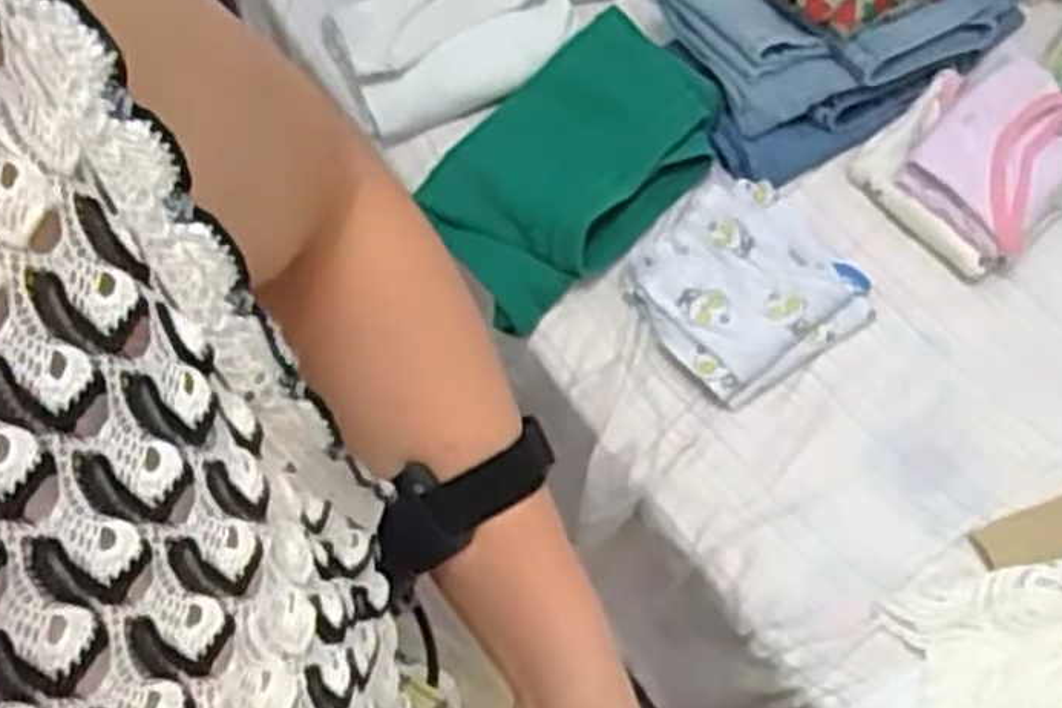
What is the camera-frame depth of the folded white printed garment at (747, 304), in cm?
104.5
